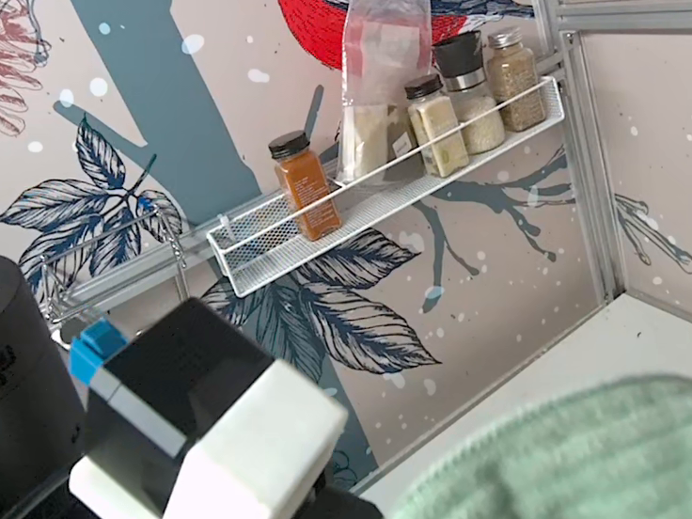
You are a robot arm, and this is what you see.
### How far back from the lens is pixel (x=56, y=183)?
68.4 centimetres

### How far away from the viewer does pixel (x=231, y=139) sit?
73.4 centimetres

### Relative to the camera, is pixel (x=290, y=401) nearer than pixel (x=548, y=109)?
Yes

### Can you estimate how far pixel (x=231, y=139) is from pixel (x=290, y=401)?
62.1 centimetres

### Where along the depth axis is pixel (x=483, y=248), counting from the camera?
91.5 centimetres

